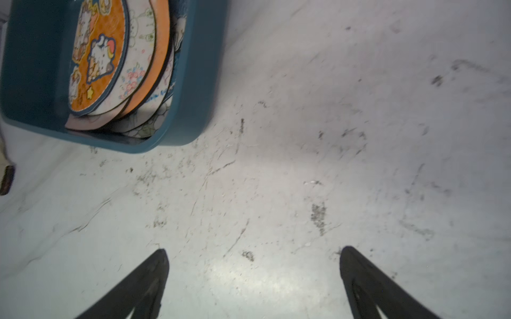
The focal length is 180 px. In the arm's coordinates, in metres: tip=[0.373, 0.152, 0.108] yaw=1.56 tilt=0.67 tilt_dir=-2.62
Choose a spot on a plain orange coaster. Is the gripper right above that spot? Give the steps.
Plain orange coaster: pixel (146, 84)
Where the gripper would land: (287, 220)
Offset right in the image ≈ -0.168 m
Offset up in the image ≈ 0.145 m
Image right, in the arm's axes = (cos(yaw), sin(yaw)) = (cos(1.56), sin(1.56)) = (0.011, 1.000)
Image up, in the arm's axes = (-sin(yaw), cos(yaw)) = (-1.000, 0.011)
Move = offset right · image right + offset up · image up = -0.168 · (0.011, 1.000) + 0.145 · (-1.000, 0.011) = (-0.147, -0.166) m
Goal = tip + move = (0.373, 0.152) + (-0.147, -0.166) = (0.226, -0.014) m
Distance to move = √((-0.147)² + (-0.166)²) = 0.222 m
Lined up (within 0.02 m)? 0.222 ≥ 0.02, so no
